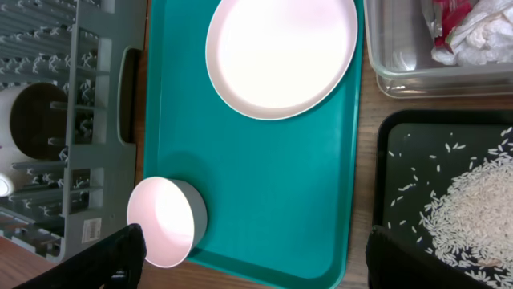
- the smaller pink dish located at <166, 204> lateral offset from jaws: 131 mm to the left
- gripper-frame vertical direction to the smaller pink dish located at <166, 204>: down
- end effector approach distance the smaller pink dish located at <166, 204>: 239 mm
